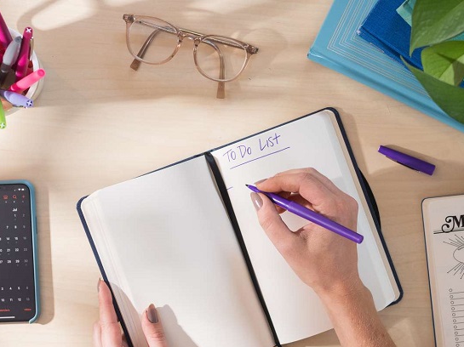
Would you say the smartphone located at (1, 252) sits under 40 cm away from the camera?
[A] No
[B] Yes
[A] No

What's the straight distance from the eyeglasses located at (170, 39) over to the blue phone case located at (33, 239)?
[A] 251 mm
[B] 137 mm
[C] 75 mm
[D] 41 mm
[A] 251 mm

